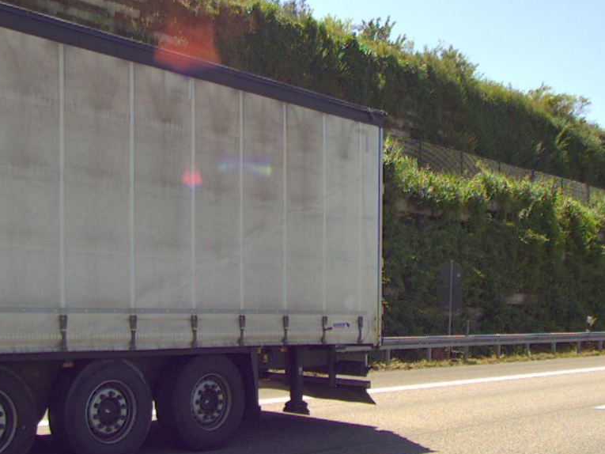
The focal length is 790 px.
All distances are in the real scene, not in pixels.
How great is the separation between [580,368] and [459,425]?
38.3ft

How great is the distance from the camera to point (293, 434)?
9.03 metres

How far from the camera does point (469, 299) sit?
30411 mm

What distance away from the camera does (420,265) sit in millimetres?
27804

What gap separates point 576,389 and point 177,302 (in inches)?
392

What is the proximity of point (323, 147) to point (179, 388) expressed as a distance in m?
3.33

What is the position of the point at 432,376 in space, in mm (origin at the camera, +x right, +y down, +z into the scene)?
(2844, 3207, 17823)

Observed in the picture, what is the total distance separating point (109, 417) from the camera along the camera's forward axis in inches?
285

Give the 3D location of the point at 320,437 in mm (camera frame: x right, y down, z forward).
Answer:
(203, 2329, 8973)

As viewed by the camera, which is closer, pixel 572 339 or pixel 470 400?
pixel 470 400

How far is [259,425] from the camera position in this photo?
9.78 m

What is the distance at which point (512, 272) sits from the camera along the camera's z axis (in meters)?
33.0

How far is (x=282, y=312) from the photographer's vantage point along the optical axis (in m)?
9.06

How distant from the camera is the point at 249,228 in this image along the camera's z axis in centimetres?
872

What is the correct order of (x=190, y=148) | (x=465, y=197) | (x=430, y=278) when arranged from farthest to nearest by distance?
(x=465, y=197), (x=430, y=278), (x=190, y=148)

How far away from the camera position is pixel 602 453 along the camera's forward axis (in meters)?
8.47

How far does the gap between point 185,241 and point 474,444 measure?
12.6 feet

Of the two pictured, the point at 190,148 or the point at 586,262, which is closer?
the point at 190,148

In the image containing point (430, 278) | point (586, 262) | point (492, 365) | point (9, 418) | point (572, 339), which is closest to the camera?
point (9, 418)

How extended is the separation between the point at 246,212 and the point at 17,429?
11.2ft

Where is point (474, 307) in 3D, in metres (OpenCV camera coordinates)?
(6.31, 2.93, 30.36)

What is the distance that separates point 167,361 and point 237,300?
3.27 ft

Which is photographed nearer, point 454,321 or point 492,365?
point 492,365
